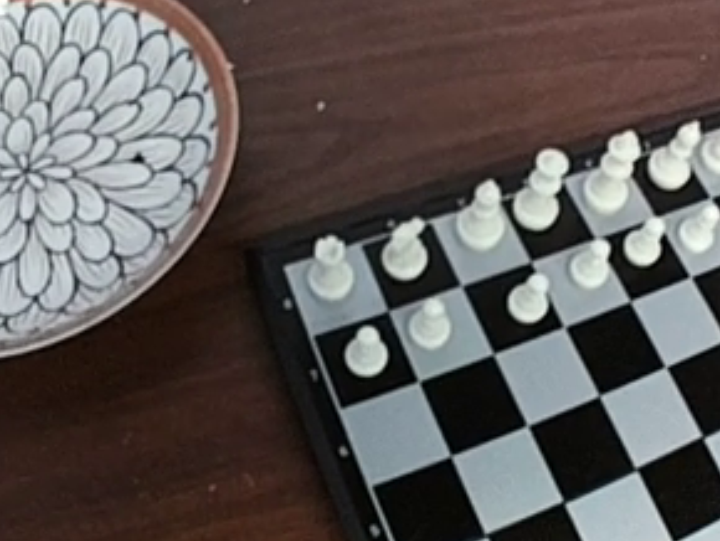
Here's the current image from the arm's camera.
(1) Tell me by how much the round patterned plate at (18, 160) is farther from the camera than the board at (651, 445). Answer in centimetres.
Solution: Looks like 6.4 cm.
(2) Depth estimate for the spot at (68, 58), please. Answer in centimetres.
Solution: I'd say 39.4 cm.
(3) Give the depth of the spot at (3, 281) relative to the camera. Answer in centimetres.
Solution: Depth: 34.1 cm.
